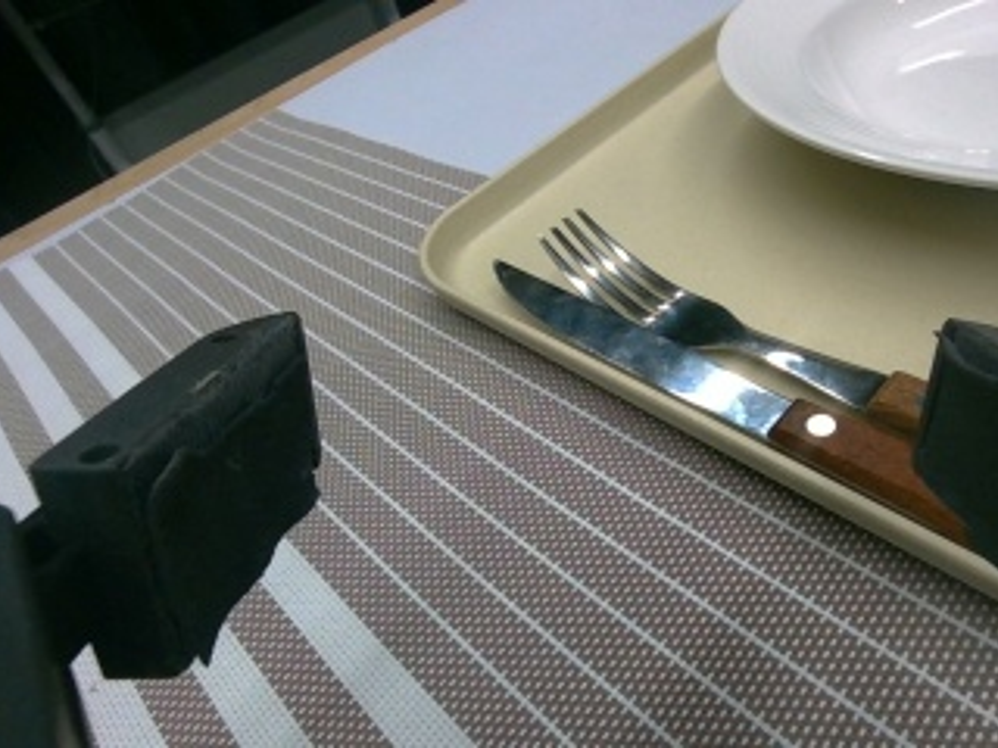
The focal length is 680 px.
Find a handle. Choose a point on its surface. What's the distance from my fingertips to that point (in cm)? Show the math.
Where the fingertips would meet: at (597, 344), depth ≈ 10.8 cm
Handle: at (859, 453), depth ≈ 14.2 cm
Ahead = object depth - fingertip depth = 14.2 - 10.8 = 3.4 cm
Right of the fingertips ≈ 5.7 cm
Down from the fingertips ≈ 2.1 cm
Total distance = √(ahead² + right² + down²) = √(3.4² + 5.7² + 2.1²) = 7.0 cm
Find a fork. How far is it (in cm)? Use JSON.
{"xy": [603, 269], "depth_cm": 21.9}
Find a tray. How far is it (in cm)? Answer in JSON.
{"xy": [849, 254], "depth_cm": 20.2}
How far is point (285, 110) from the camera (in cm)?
40.1
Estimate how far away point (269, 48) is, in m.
1.611
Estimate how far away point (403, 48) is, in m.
0.435
